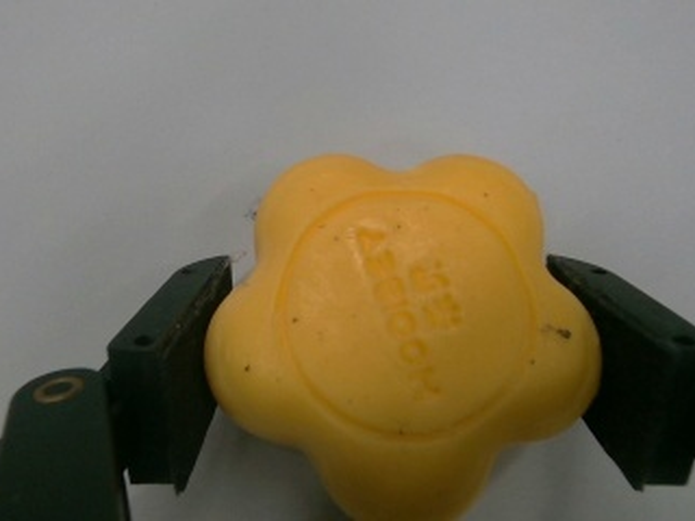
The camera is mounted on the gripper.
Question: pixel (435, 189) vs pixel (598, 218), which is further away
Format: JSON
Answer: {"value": "pixel (598, 218)"}

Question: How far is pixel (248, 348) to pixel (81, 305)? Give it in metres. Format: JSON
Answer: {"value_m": 0.066}

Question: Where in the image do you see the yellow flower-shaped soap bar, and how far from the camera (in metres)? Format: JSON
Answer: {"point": [402, 335], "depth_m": 0.061}

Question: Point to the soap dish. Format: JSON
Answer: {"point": null}

